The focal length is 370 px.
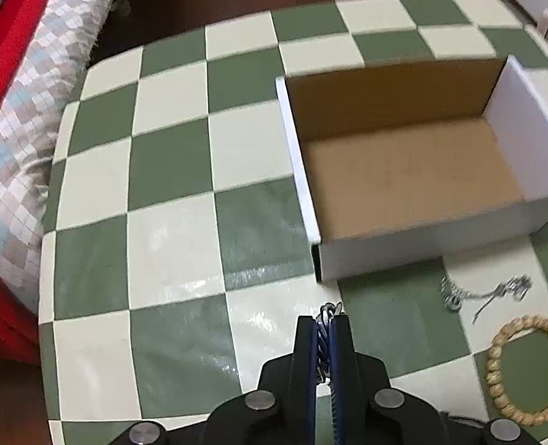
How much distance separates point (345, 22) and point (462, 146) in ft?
0.619

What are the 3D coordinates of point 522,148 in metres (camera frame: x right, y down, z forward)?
(0.181, -0.056, 0.227)

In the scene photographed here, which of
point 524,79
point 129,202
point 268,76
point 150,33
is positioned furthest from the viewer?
point 150,33

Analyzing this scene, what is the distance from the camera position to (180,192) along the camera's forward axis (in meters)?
0.284

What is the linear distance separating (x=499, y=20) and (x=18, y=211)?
0.565 meters

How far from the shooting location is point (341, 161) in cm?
27.4

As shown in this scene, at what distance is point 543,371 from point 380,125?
22.2 cm

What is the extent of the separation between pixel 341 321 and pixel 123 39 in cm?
133.5

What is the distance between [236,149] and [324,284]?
5.08 inches

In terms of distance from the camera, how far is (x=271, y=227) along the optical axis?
26.0 cm

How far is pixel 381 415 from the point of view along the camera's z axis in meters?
0.067

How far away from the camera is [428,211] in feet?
0.812

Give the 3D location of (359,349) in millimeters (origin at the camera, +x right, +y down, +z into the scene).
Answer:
(52, 80, 218)

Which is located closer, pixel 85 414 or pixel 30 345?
pixel 85 414

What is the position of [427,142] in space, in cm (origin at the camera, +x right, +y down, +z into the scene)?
(12.0, -6.4, 27.1)

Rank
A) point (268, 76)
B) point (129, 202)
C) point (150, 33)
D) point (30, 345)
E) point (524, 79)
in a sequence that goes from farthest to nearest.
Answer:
point (150, 33) → point (30, 345) → point (268, 76) → point (129, 202) → point (524, 79)

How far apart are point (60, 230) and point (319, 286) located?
0.224m

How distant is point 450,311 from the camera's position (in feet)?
0.714

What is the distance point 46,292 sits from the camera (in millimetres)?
264

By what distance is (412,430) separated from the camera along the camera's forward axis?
0.203 feet

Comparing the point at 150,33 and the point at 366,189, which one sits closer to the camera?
the point at 366,189

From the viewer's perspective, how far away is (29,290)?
0.331 metres
